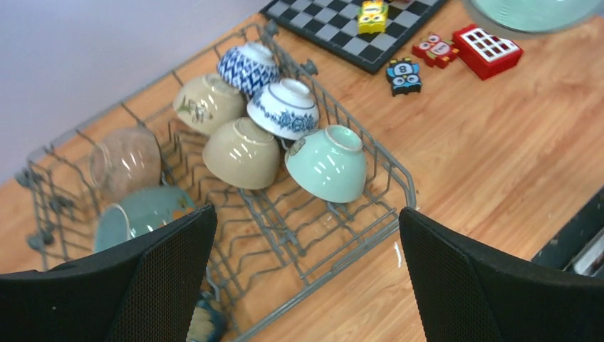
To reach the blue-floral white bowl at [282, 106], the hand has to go left.
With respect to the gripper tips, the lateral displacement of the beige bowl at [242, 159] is 90 millimetres to the left.
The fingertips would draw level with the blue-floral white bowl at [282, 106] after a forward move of 272 millimetres.
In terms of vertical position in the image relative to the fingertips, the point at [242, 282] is further down.
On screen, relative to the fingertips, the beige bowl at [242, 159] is higher.
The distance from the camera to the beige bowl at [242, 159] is 416 millimetres.
